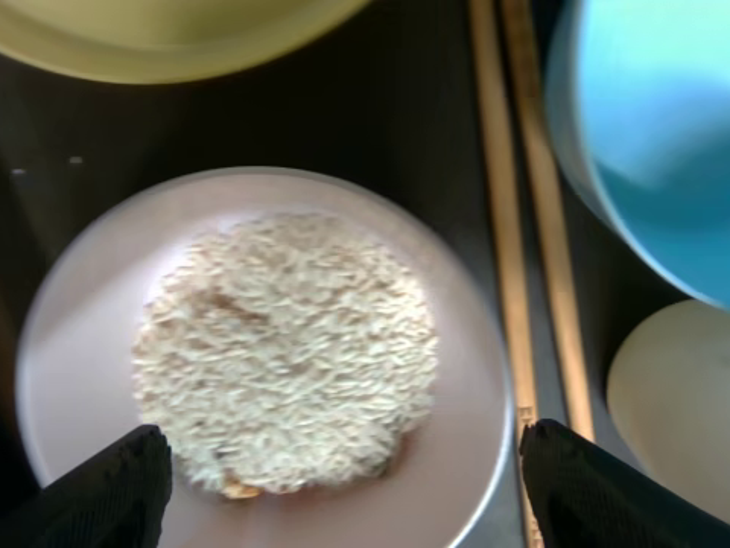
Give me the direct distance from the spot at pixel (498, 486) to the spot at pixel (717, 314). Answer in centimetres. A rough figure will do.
9 cm
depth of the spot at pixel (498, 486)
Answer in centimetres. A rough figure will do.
18 cm
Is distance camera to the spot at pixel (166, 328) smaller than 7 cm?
No
